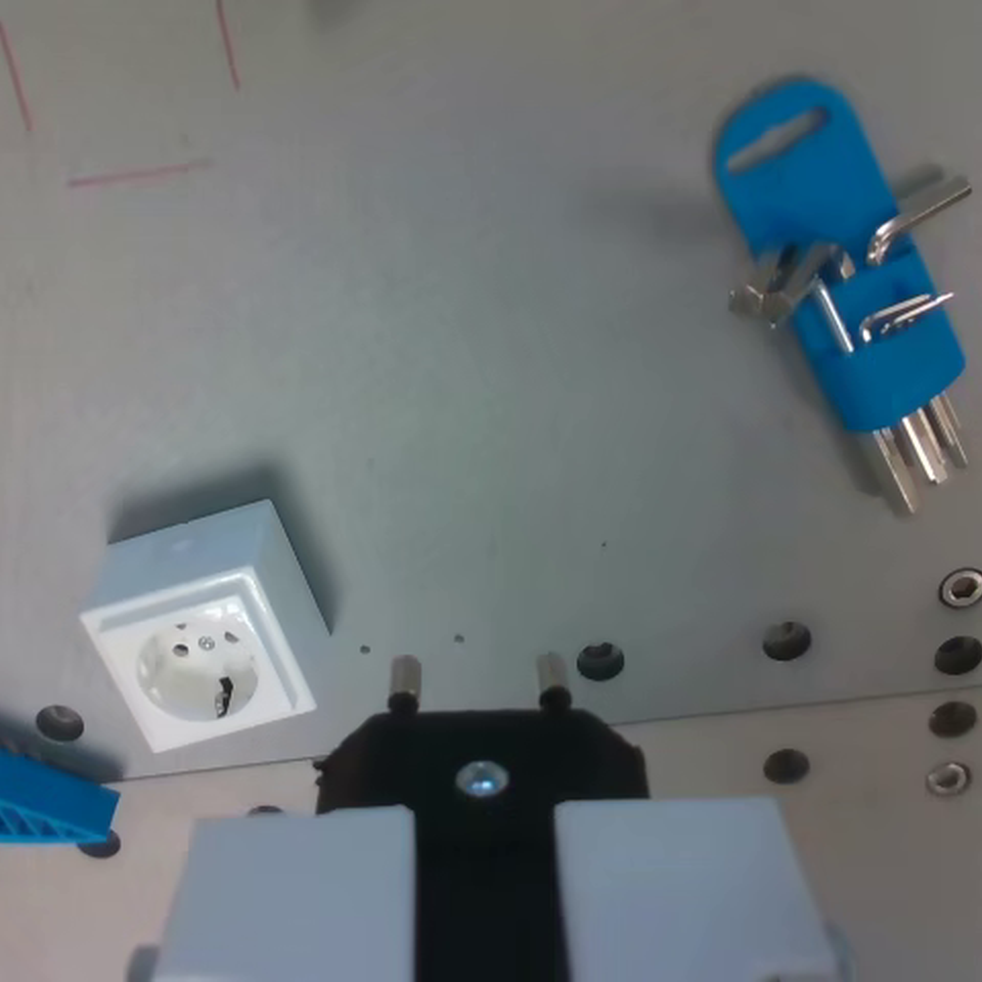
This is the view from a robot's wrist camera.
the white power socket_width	0.076 metres
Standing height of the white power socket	0.051 metres
